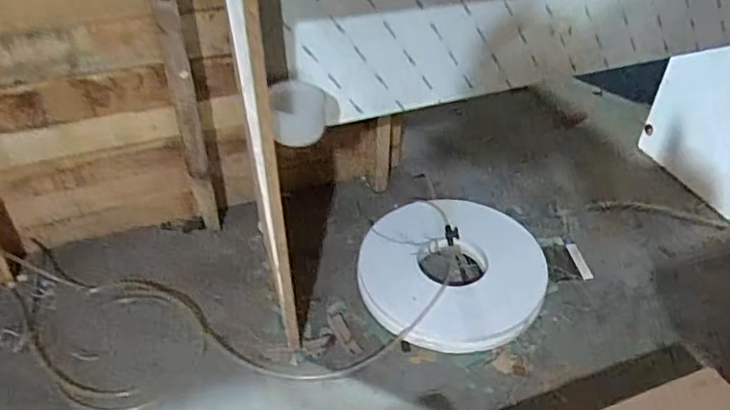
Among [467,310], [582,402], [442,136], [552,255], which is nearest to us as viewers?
[582,402]

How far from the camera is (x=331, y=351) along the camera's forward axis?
1.188 meters

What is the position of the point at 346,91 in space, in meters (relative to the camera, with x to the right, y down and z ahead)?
(-0.033, -0.201, 1.015)

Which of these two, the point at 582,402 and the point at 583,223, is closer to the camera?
the point at 582,402

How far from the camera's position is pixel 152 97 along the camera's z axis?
48.10 inches

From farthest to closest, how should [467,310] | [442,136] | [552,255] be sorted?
[442,136], [552,255], [467,310]

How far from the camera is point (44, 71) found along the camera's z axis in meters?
1.094

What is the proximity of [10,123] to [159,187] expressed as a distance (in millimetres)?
331

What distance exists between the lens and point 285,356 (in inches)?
46.09

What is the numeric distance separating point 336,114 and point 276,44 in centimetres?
18.9

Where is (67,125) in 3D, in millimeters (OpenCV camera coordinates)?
(-615, -165, 1181)

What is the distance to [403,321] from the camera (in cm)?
122.7

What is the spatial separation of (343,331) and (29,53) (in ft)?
2.658

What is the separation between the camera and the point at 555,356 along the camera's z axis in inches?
47.72

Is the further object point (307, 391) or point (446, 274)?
point (446, 274)

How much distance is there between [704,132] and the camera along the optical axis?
1.424 metres

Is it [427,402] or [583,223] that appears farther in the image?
[583,223]

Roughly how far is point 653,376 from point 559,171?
633 millimetres

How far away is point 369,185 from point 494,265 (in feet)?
1.551

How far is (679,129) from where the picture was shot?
144.3cm

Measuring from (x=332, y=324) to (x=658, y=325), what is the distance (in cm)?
76.1

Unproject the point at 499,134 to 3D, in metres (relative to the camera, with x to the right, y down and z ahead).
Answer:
(0.431, -0.227, 1.836)

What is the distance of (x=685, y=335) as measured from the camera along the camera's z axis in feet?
4.329
